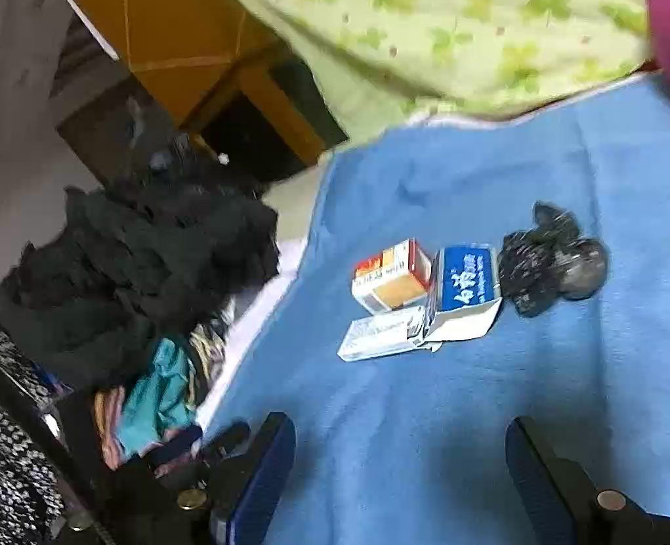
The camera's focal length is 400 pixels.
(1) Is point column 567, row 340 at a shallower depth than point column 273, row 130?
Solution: yes
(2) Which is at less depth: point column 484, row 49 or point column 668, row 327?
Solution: point column 668, row 327
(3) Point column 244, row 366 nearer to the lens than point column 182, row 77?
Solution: yes
